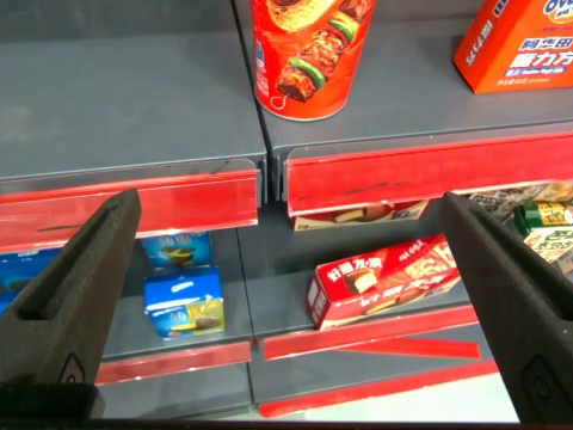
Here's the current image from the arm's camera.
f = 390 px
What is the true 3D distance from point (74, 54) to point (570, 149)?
Estimated: 36.8 cm.
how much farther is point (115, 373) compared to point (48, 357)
49.0 cm more distance.
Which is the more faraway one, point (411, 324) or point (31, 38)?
It's point (411, 324).
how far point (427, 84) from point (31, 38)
30.7 cm
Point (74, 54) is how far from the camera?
Roughly 28.6 cm from the viewpoint.
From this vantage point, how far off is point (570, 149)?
Maybe 28.3 cm.
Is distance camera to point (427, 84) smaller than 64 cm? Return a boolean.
True
